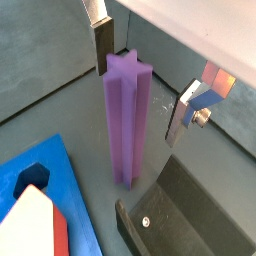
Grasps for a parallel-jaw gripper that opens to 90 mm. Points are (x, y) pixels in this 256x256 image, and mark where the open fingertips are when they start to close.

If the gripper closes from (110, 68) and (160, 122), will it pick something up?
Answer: Yes

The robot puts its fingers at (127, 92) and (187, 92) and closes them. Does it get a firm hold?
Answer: No

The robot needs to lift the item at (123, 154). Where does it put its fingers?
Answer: [[95, 100], [160, 101]]

